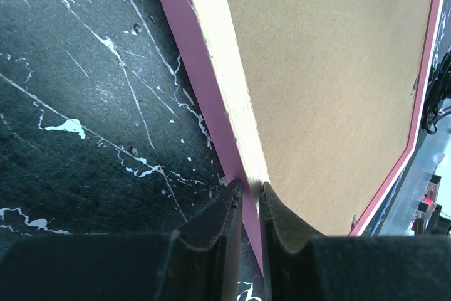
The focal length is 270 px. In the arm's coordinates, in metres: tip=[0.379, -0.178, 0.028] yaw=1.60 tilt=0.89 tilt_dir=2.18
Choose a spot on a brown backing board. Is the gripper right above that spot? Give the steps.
Brown backing board: pixel (331, 52)
Spot straight below the gripper: (234, 177)
Error right in the image ≈ 0.085 m
Error up in the image ≈ 0.064 m
Image right, in the arm's axes = (cos(yaw), sin(yaw)) = (cos(1.60), sin(1.60)) = (-0.029, 1.000)
Image up, in the arm's axes = (-sin(yaw), cos(yaw)) = (-1.000, -0.029)
Move = error right × image right + error up × image up = 0.085 × (-0.029, 1.000) + 0.064 × (-1.000, -0.029) = (-0.066, 0.083) m
Target = tip + move = (0.379, -0.178) + (-0.066, 0.083) = (0.313, -0.095) m
Length of the move = √((-0.066)² + 0.083²) = 0.106 m
Lined up (within 0.02 m)? 0.106 ≥ 0.02, so no
